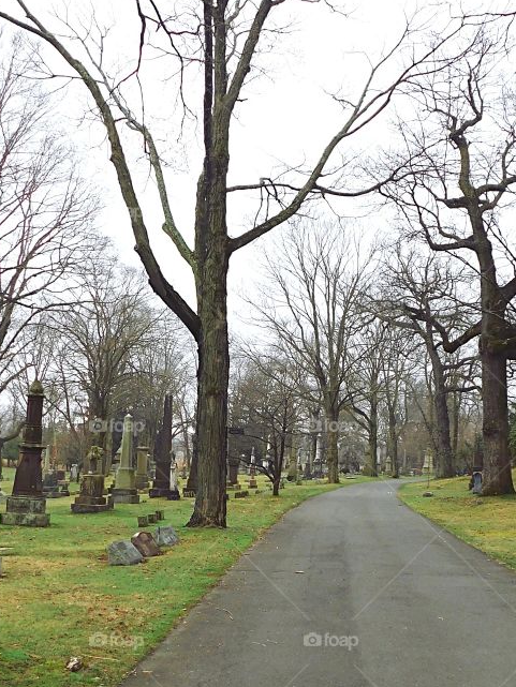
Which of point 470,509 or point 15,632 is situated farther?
point 470,509

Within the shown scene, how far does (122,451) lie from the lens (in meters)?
27.0

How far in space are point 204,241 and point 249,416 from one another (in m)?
30.8

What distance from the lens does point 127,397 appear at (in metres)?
55.8

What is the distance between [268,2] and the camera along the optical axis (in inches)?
629

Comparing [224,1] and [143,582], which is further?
[224,1]

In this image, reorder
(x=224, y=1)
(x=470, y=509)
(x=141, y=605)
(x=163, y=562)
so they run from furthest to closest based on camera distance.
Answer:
(x=470, y=509) → (x=224, y=1) → (x=163, y=562) → (x=141, y=605)

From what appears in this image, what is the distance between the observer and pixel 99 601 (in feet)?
25.3

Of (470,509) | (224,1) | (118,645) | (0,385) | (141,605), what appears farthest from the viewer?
(0,385)

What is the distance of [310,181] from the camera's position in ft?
53.7

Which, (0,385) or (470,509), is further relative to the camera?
(0,385)

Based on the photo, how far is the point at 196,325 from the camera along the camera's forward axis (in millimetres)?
15991

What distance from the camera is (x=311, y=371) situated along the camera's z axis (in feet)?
154

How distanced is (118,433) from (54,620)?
45811 mm

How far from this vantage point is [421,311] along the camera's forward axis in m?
28.2

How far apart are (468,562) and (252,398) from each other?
155ft

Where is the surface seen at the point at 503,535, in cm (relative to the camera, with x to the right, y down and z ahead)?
(493, 385, 1452)

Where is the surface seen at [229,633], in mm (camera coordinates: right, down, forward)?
(-248, 2567, 6537)

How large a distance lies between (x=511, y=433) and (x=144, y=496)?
13344 millimetres

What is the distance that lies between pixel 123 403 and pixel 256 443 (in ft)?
40.0

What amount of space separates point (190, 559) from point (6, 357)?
24.6 metres

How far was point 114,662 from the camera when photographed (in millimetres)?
5507

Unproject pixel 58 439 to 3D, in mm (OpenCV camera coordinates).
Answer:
(-17282, 8483, 66186)
